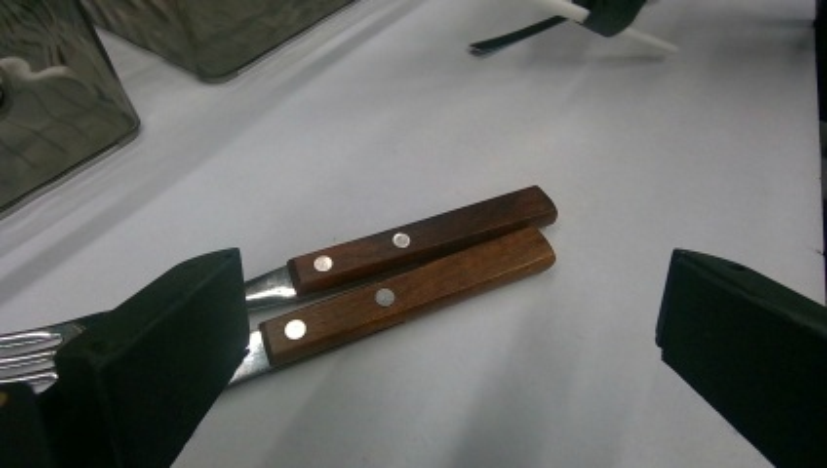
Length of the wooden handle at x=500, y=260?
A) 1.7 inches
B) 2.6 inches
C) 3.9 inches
C

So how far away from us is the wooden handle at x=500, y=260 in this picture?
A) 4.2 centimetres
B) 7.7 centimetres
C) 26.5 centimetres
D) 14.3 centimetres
D

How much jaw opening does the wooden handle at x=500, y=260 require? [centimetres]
1.4 centimetres

